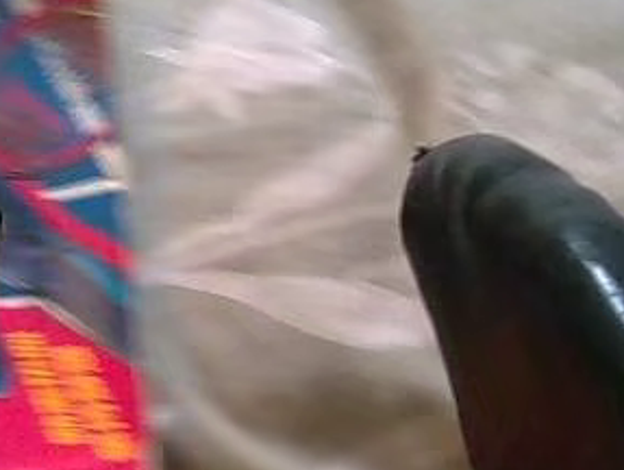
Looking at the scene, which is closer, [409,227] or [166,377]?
[409,227]

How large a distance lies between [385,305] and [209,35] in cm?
9.7

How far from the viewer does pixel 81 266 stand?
0.661 ft

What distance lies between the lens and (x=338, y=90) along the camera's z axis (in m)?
0.253

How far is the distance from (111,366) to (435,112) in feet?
0.382

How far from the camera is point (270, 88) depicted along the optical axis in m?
0.251

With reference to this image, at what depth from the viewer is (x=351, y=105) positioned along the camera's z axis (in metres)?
0.250

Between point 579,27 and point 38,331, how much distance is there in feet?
0.579

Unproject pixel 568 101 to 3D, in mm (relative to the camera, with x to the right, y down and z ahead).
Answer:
(69, -36, 253)

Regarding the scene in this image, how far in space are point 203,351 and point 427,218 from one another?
11.9 centimetres

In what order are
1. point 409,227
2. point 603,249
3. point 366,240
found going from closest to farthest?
1. point 603,249
2. point 409,227
3. point 366,240

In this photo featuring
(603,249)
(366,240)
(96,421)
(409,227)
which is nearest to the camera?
(603,249)

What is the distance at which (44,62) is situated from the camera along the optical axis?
226 millimetres

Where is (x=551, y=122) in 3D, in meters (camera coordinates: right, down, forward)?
(0.063, -0.030, 0.249)

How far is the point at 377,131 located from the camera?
246 mm

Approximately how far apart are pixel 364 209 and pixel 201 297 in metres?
0.050

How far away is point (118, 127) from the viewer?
21.9cm

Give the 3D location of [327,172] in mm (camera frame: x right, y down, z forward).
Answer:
(3, -16, 238)

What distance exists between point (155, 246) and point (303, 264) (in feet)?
0.124

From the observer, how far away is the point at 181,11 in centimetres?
26.3

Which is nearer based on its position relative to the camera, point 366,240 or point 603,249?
point 603,249

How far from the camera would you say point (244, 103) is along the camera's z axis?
0.247m
